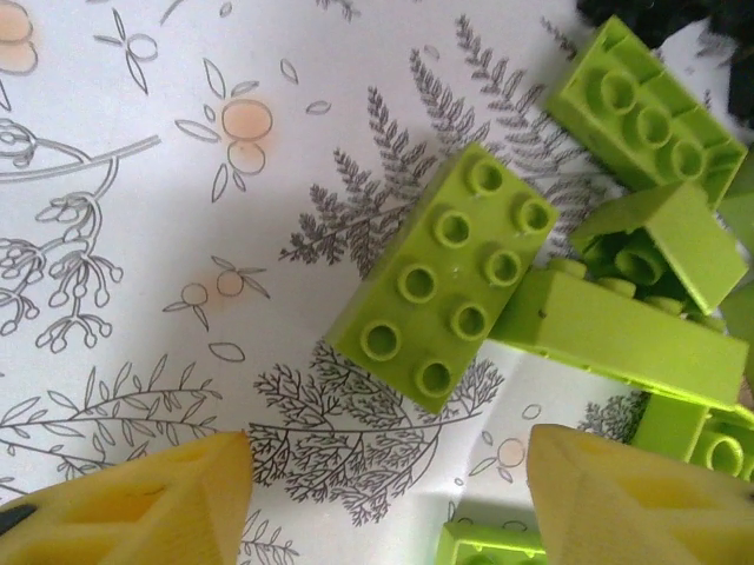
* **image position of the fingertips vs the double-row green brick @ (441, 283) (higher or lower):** lower
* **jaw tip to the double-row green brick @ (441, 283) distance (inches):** 1.6
